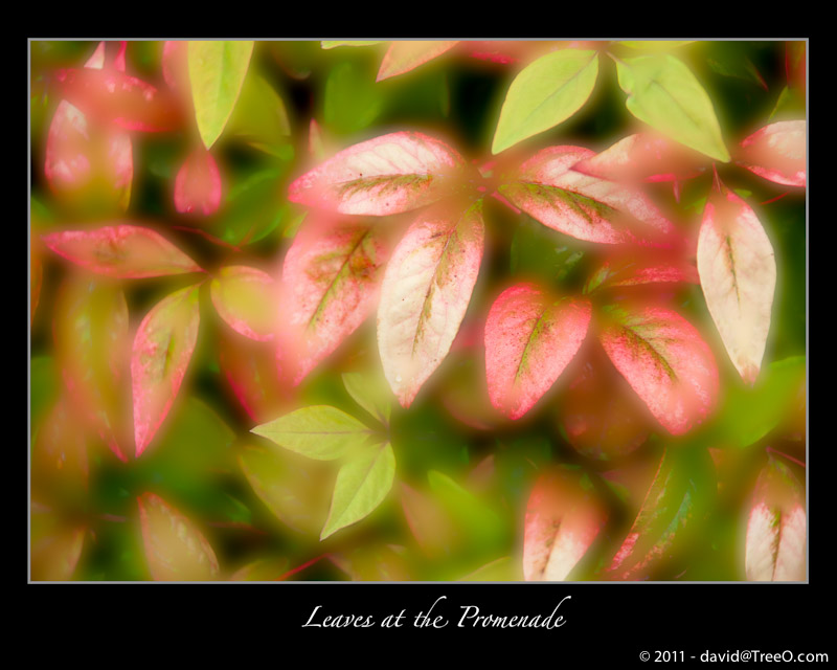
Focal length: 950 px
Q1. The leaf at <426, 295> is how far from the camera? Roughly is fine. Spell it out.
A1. two hundred fifty-eight millimetres

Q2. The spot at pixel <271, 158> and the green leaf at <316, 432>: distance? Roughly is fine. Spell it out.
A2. eighty millimetres

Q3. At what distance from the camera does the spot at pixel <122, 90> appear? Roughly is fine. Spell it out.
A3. two hundred seventy-six millimetres

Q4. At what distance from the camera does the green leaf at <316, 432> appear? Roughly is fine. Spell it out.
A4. two hundred seventy-four millimetres

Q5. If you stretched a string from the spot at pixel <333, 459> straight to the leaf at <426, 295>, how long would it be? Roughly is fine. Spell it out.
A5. fifty-six millimetres

